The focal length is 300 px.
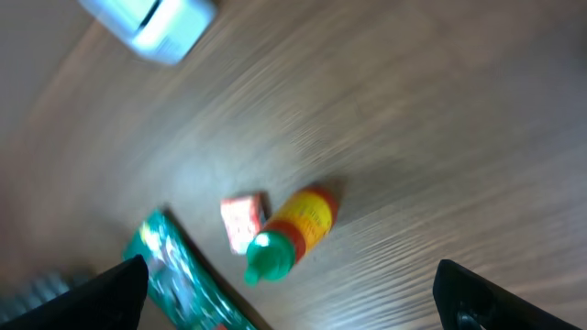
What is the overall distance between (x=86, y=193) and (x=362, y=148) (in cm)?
50.1

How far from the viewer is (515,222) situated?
1.018 feet

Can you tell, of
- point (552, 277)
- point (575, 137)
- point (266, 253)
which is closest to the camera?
point (266, 253)

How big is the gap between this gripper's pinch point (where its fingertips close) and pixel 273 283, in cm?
35.8

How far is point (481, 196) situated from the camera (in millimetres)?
318

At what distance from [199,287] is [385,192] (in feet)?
1.024

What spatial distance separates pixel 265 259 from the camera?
24.9cm

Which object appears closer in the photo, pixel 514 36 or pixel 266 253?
pixel 266 253

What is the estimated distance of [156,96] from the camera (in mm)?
451

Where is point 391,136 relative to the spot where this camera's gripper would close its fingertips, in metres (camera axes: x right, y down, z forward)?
(0.116, -0.067, 0.247)

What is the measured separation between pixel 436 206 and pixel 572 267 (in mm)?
138

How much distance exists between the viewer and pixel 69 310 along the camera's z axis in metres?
0.063

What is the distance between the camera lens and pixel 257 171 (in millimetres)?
409

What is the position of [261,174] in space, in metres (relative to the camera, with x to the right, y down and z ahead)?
(-0.039, 0.014, 0.407)

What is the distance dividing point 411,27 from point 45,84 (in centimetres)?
61.1

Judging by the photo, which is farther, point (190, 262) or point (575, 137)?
point (190, 262)

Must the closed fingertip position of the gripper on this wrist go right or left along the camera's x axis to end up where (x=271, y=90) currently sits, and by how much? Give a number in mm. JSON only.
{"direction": "left", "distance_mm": 24}

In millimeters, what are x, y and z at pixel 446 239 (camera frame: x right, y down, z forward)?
(177, 86, 337)

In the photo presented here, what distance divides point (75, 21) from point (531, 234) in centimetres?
69.6

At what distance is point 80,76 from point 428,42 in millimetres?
538

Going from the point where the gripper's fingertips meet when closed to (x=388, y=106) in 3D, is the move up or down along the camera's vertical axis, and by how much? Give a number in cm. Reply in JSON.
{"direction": "up", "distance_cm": 10.0}

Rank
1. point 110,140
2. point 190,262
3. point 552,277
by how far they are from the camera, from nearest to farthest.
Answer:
point 552,277
point 190,262
point 110,140

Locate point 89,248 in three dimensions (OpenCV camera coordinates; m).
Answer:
(-0.382, 0.161, 0.559)

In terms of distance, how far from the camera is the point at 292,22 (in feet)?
1.191

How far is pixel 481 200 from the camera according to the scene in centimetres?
31.9

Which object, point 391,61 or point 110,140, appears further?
point 110,140

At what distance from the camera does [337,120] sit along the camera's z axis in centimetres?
36.1
